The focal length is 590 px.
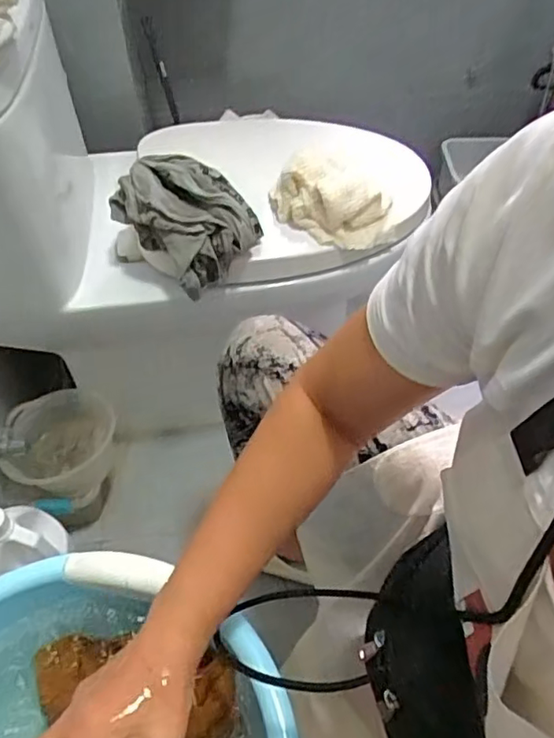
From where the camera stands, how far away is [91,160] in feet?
3.446

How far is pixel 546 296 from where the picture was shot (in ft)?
0.814

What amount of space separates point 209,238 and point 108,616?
17.75 inches

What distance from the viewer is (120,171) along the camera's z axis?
40.39 inches

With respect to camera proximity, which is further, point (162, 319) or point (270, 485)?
point (162, 319)

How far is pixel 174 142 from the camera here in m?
1.017

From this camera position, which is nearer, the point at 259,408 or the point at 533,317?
the point at 533,317

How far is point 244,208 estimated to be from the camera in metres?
0.759

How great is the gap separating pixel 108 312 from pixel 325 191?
1.115 ft

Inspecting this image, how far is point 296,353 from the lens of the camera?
59.9cm

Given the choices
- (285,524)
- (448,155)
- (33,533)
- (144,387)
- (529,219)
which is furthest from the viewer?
(448,155)

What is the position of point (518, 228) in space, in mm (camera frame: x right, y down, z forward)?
(105, -61, 257)

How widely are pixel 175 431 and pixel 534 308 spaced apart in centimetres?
93.3

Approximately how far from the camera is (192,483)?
1.109 meters

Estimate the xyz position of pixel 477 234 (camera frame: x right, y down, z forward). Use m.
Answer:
(0.094, -0.063, 0.275)

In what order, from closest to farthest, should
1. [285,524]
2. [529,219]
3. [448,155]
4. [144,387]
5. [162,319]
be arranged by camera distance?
[529,219]
[285,524]
[162,319]
[144,387]
[448,155]

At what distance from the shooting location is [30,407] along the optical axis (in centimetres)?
94.8

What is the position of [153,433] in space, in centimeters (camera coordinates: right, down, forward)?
(-23.2, 12.2, 110.8)

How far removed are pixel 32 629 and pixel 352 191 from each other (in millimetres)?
629

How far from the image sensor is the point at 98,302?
2.640ft

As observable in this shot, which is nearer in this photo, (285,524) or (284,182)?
(285,524)

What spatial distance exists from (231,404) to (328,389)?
0.257 m

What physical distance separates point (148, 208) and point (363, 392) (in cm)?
44.2
